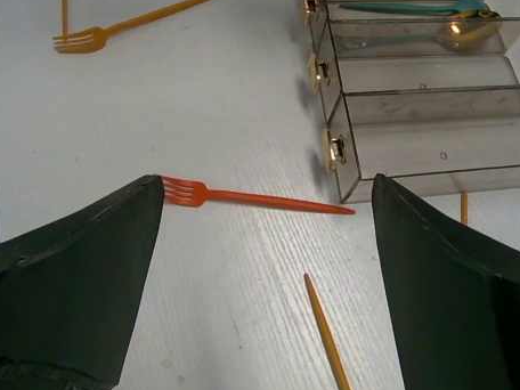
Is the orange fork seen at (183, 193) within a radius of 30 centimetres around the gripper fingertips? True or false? True.
